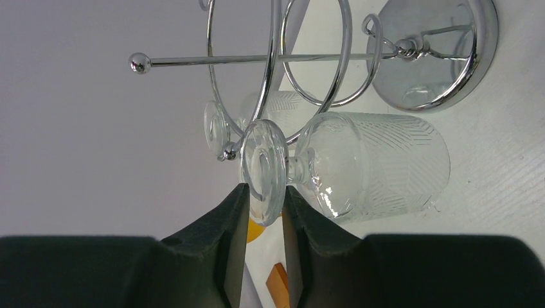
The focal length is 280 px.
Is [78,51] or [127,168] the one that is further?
[127,168]

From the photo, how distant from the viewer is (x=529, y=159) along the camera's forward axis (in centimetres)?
25.0

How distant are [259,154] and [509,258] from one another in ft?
0.402

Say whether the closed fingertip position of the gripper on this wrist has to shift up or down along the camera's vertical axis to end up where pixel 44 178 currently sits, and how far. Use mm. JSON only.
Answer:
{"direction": "down", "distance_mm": 32}

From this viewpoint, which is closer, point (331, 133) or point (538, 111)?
point (331, 133)

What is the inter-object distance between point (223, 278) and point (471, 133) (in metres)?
0.320

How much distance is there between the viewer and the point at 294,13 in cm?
50.9

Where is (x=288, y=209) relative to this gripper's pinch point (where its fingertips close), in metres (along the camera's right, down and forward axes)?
(0.010, 0.003, -0.041)

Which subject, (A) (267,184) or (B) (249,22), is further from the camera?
(B) (249,22)

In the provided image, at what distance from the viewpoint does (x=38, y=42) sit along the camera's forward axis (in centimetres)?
37.9

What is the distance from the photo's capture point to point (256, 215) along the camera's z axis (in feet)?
0.492

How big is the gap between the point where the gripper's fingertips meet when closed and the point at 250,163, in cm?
1.7

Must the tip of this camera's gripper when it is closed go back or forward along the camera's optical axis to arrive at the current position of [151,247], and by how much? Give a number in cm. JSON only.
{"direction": "back", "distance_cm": 11.6}

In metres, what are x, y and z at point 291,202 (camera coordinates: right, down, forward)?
(0.008, 0.020, 0.112)

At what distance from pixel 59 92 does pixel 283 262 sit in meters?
0.614

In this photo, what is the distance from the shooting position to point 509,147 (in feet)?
0.858

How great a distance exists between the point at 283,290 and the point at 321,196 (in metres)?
0.655

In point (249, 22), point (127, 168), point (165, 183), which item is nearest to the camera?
point (249, 22)

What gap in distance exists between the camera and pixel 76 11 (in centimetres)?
37.0

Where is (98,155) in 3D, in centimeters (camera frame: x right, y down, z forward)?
(-35.4, 0.4, 56.9)

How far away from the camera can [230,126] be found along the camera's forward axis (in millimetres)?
262

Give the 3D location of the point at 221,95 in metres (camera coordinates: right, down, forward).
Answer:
(-0.103, -0.123, 0.587)

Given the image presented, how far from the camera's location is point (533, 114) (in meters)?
0.243

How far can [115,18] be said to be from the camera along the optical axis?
395 millimetres

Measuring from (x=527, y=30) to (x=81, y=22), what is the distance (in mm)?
509

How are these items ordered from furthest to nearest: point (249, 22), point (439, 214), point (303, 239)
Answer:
point (249, 22)
point (439, 214)
point (303, 239)

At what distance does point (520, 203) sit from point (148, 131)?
59.0cm
